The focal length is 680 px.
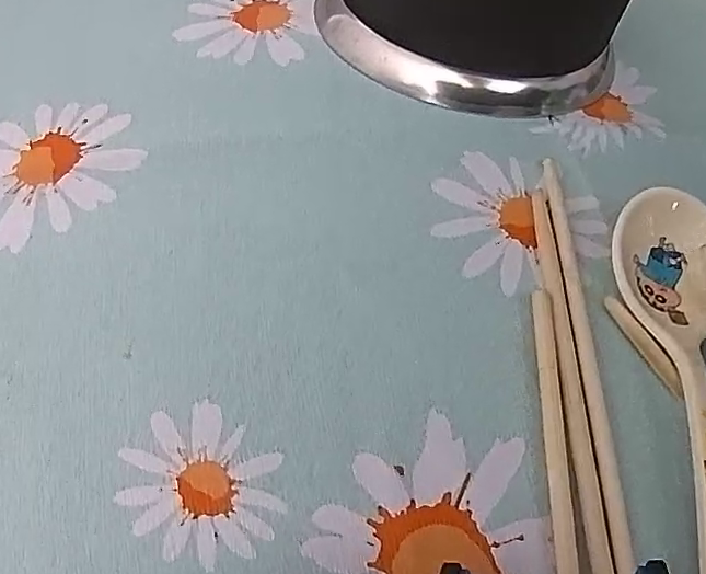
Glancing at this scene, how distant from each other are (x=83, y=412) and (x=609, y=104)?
0.206 metres

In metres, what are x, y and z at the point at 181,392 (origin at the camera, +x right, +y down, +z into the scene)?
(-0.041, 0.023, 0.153)

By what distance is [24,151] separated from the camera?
19.5 cm

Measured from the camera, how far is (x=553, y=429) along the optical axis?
153mm

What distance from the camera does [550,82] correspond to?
226 millimetres

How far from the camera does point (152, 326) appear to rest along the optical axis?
163mm

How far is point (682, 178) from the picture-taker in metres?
0.219

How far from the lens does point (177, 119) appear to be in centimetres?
20.7

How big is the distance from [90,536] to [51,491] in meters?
0.014

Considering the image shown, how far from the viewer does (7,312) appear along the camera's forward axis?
162mm

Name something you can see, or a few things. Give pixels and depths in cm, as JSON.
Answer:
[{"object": "daisy-print tablecloth", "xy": [172, 253], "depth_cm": 17.6}]

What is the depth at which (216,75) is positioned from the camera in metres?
0.222

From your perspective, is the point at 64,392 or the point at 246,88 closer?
the point at 64,392

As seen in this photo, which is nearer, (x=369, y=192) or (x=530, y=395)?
(x=530, y=395)

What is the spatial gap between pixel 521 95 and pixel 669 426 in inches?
4.91

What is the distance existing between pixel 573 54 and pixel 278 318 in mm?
139

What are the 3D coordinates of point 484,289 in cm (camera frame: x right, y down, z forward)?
(3.5, 0.1, 17.9)

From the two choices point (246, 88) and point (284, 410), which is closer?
point (284, 410)
